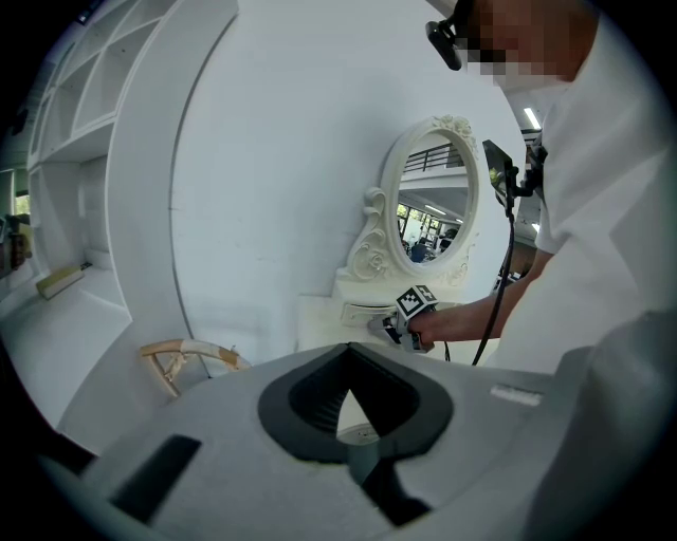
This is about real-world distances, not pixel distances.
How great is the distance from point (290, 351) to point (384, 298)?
56.3cm

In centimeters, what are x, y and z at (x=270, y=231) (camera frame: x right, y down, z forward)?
(-25.0, -13.5, 52.3)

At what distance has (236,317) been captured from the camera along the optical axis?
614mm

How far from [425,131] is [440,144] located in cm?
18.4

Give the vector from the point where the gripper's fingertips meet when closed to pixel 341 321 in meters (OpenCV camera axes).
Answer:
(-0.010, 0.117, 0.402)

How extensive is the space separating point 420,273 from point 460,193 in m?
0.481

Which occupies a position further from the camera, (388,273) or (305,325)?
(388,273)

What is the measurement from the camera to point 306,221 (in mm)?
536

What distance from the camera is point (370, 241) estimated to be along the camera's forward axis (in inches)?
21.70

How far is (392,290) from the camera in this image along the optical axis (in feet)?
2.043

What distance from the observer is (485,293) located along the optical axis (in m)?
1.023

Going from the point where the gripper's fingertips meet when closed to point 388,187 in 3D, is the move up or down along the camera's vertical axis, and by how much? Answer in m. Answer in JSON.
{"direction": "up", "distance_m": 0.328}

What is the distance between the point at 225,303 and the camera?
580mm

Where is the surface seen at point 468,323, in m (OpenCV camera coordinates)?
(0.262, 0.112, 0.272)

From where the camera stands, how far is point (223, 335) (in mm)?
633

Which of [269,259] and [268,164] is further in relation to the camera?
[269,259]

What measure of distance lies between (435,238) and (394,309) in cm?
45.7

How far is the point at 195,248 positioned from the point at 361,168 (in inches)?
26.60

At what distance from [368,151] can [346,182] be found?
13.7 cm

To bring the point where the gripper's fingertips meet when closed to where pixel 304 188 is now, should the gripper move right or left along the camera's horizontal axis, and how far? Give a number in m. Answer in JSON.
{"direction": "left", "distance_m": 0.133}

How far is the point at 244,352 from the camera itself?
27.52 inches

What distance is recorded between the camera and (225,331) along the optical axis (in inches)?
24.70

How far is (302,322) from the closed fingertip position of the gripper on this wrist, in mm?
414

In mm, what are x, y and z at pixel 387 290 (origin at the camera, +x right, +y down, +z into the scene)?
(181, 78, 613)
